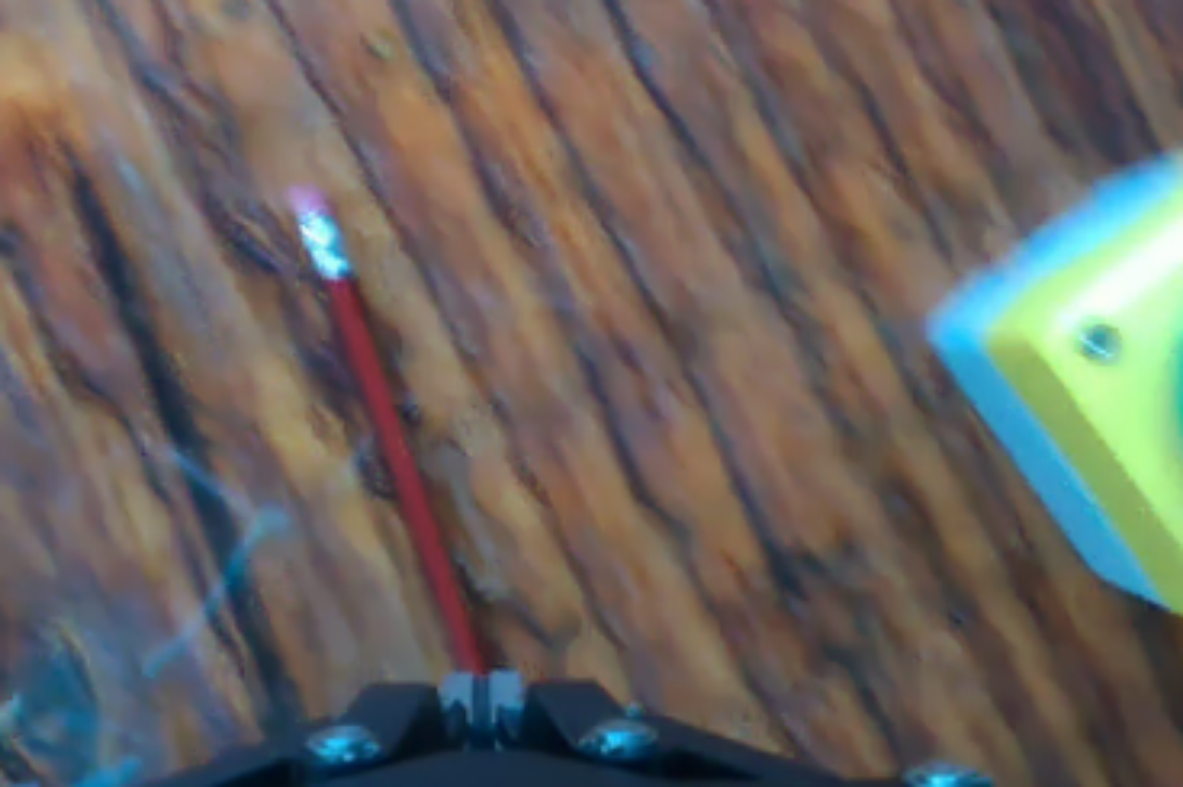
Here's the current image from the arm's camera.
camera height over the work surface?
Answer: Roughly 33 centimeters.
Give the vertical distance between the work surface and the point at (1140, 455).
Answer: Roughly 6 centimeters.
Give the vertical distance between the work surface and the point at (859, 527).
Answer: Roughly 0 centimeters.
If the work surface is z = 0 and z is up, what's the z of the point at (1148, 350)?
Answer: Roughly 6 centimeters.
